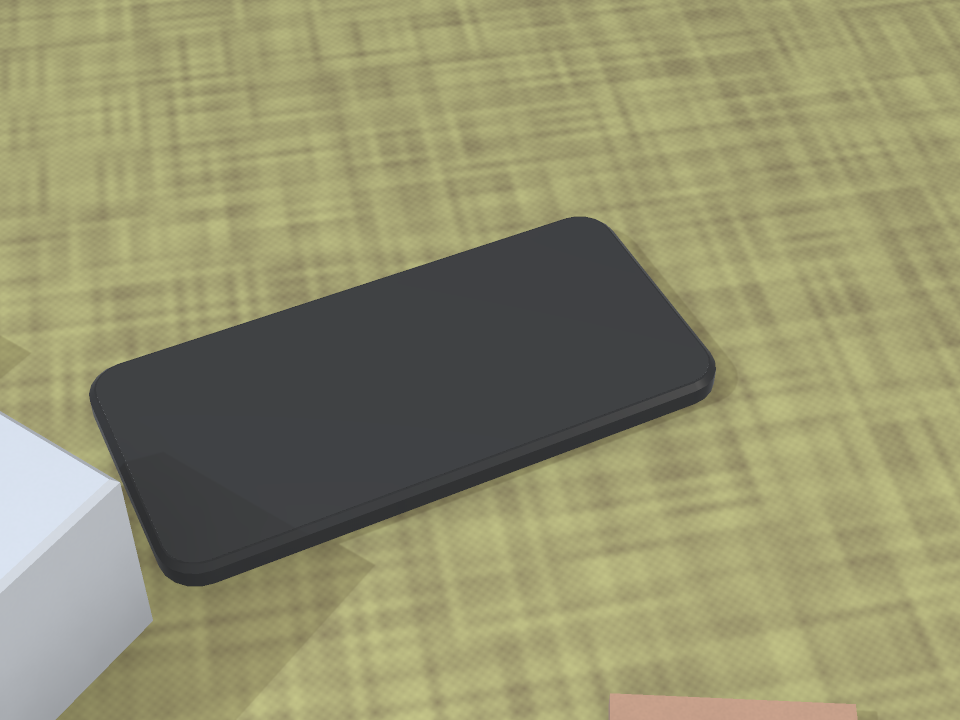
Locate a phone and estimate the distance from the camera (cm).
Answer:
(391, 396), 42.0 cm

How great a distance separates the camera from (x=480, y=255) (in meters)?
0.456

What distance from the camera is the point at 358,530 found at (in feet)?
1.317

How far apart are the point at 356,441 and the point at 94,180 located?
0.447 ft

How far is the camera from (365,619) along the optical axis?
1.259 feet

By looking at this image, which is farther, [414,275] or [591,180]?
[591,180]

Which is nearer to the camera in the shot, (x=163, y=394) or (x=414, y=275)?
(x=163, y=394)

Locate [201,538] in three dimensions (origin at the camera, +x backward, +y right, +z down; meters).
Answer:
(-0.389, -0.065, 0.042)

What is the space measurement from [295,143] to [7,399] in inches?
4.87

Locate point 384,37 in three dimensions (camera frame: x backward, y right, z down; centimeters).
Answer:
(-53.9, -3.1, -10.4)

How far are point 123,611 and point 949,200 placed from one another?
266mm

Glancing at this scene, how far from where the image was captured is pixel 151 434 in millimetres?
411

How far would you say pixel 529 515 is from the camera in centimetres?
40.5

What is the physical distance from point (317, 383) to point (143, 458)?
4.8 centimetres

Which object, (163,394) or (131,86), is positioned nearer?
(163,394)

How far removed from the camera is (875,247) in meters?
0.472

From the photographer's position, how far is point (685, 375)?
426 millimetres

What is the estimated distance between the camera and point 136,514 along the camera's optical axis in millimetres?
402
